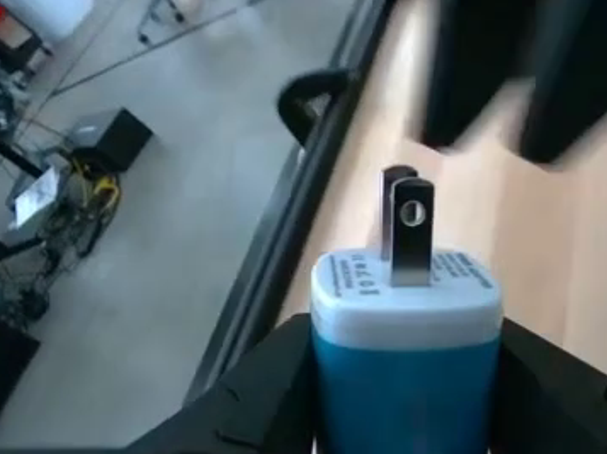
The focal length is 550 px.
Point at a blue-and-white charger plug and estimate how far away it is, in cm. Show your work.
Position in the image: (407, 357)
Edges: (313, 341), (500, 329)
Span in pixels = √((500 − 313)² + (341 − 329)²) = 187 px
Real span ≈ 2.7 cm
Depth = focal length × real span ÷ span in pixels = 550 × 2.7 ÷ 187 = 7.9 cm
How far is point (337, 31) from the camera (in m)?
2.59
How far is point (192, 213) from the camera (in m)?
2.37
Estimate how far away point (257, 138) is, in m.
2.42
